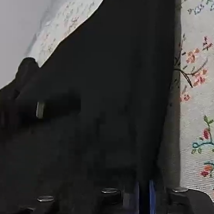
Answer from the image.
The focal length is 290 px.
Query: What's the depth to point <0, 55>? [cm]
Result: 169.5cm
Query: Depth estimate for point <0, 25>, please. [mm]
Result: 1757mm
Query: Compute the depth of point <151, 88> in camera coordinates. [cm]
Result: 18.0cm
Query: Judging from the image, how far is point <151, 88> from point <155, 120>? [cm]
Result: 2.2cm
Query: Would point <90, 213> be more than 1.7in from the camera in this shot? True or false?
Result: True
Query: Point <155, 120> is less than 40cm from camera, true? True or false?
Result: True
